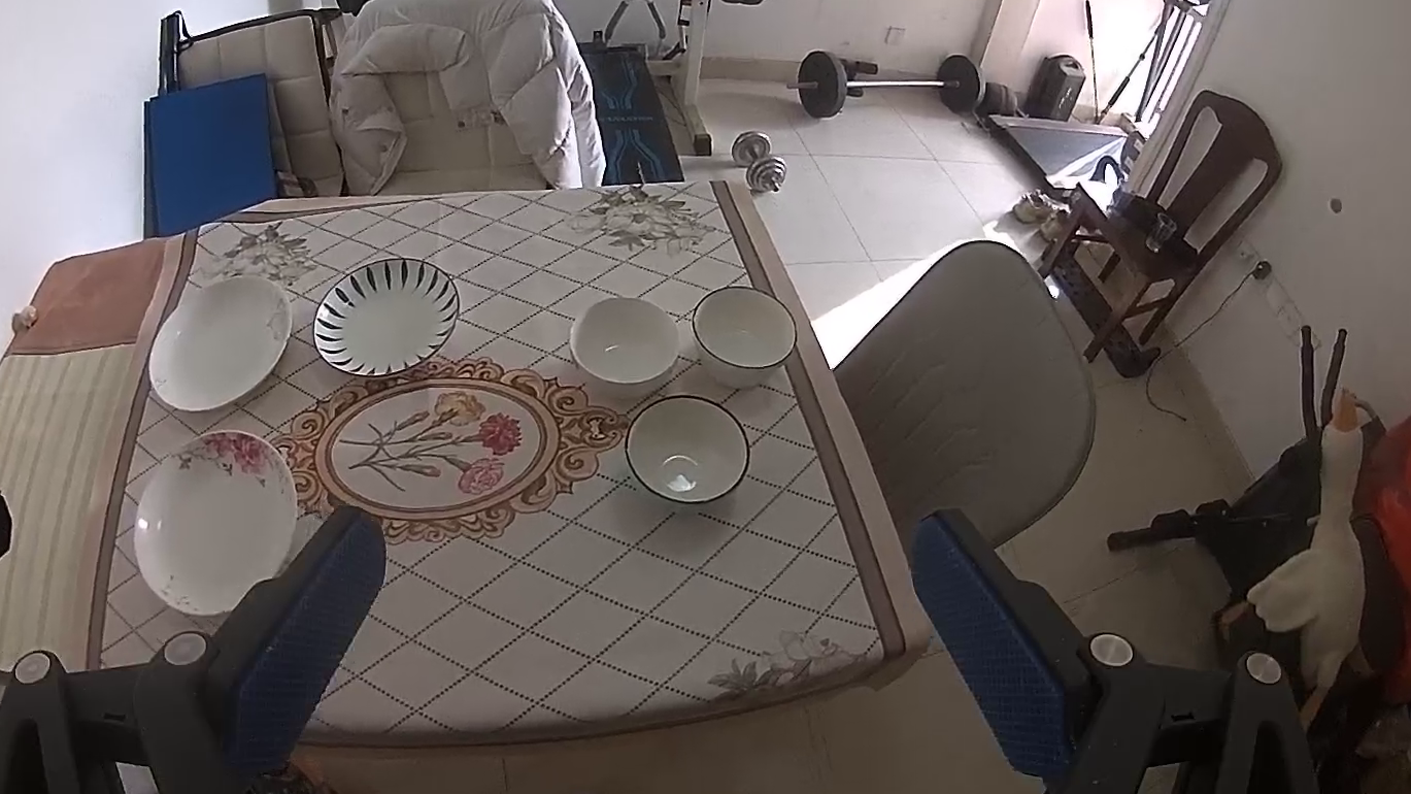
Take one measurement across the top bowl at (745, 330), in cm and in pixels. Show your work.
Real size: about 11.1 cm
Edges: (698, 347), (793, 321)
Size in pixels = sqrt((793 - 698)^2 + (347 - 321)^2) = 98 px
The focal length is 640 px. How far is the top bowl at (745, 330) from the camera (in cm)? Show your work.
Depth = focal length * real size / size in pixels = 640 * 11.1 / 98 = 72.5 cm
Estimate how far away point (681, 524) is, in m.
0.572
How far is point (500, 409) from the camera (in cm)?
63.9
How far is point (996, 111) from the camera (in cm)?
260.2
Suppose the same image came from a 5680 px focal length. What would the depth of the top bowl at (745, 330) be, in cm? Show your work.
Depth = focal length * real size / size in pixels = 5680 * 11.1 / 98 = 643.3 cm
